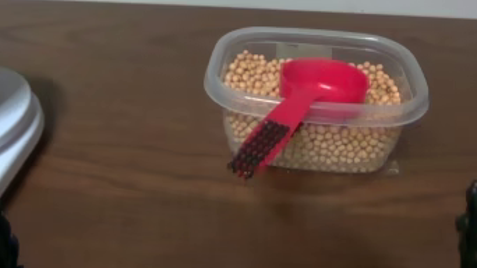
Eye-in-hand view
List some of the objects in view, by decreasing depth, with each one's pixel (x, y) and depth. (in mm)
- clear plastic container: [241, 74], 366 mm
- red scoop: [303, 81], 337 mm

